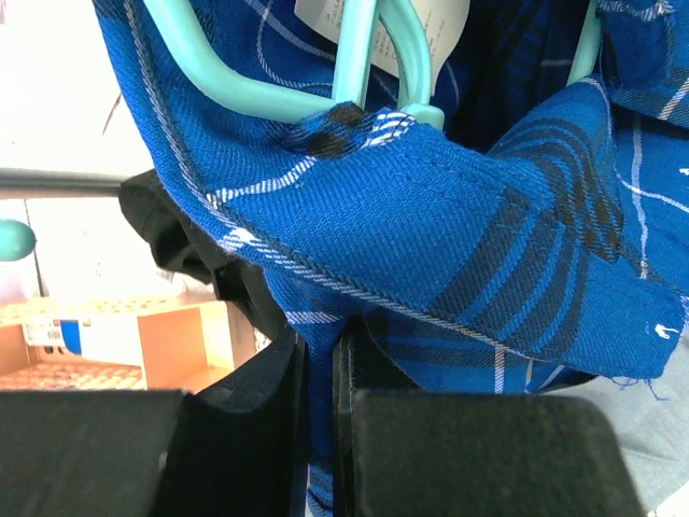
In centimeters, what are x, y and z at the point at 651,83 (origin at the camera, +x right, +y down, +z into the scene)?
(9.0, -5.4, 12.4)

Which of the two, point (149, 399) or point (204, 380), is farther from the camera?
point (204, 380)

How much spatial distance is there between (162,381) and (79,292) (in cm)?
20.5

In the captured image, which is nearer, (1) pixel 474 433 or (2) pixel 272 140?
(1) pixel 474 433

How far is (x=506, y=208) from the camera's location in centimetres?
8.3

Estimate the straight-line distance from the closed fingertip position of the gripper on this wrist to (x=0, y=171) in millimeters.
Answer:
272

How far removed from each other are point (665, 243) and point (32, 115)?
0.552 meters

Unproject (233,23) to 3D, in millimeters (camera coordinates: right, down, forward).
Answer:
(-26, -54, 94)

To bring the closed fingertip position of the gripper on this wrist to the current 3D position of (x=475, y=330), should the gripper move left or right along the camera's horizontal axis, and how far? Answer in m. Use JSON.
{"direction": "right", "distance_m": 0.032}

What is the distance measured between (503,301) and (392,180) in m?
0.033

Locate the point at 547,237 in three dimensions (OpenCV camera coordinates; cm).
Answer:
(4.2, -0.6, 8.8)

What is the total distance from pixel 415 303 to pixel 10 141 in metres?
0.621

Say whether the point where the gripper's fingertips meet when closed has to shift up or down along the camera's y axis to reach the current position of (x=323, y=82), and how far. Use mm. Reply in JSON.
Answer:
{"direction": "up", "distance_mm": 66}

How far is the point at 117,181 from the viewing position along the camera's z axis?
0.360m

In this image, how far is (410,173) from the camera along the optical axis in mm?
78

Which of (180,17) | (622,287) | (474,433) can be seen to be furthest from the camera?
(622,287)

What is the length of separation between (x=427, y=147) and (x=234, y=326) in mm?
355

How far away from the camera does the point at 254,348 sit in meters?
0.433

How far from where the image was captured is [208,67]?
2.91 inches

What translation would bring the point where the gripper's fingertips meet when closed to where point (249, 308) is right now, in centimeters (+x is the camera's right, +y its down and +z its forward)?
(-8.3, 2.2, 23.5)

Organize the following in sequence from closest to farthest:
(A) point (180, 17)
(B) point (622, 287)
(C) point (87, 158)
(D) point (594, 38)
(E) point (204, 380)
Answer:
(A) point (180, 17)
(B) point (622, 287)
(D) point (594, 38)
(E) point (204, 380)
(C) point (87, 158)

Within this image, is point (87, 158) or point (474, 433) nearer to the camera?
point (474, 433)

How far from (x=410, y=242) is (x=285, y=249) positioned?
22mm

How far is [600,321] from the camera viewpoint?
0.315 ft

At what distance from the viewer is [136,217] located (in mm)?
358

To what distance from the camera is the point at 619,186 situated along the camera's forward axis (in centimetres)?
12.8

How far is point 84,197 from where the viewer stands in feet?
1.108
